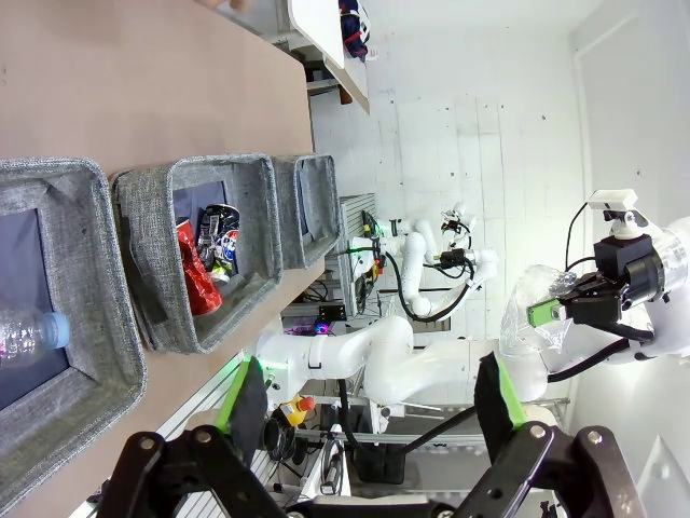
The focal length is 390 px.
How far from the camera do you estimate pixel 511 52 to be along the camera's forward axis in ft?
9.791

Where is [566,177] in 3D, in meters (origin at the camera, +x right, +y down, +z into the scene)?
(1.968, -0.803, 3.133)

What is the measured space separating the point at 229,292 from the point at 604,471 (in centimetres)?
58.3

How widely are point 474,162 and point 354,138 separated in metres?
1.135

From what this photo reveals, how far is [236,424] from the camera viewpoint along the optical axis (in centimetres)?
11.1

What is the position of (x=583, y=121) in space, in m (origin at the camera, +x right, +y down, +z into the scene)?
(2.111, -1.305, 2.936)

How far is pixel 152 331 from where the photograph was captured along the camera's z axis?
419 millimetres

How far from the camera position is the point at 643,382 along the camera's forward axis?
2.062 meters

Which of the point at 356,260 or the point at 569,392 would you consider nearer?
the point at 356,260

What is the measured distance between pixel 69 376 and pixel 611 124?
333.8 cm

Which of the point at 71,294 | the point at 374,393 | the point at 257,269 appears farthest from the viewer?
the point at 374,393

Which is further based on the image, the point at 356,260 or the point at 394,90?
the point at 394,90

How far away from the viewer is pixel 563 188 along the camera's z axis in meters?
3.162

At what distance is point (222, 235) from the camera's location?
0.537 meters

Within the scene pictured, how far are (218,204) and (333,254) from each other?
1.412 m

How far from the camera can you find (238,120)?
66.1 cm

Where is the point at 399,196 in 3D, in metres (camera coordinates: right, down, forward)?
(0.454, -0.636, 3.564)

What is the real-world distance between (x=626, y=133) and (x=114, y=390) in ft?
10.058

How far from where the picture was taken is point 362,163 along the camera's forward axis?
3570 mm

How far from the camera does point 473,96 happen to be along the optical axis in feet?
10.444

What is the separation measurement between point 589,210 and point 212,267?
11.757ft

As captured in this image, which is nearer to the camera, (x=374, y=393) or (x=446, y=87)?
(x=374, y=393)

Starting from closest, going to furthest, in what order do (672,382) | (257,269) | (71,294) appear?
1. (71,294)
2. (257,269)
3. (672,382)
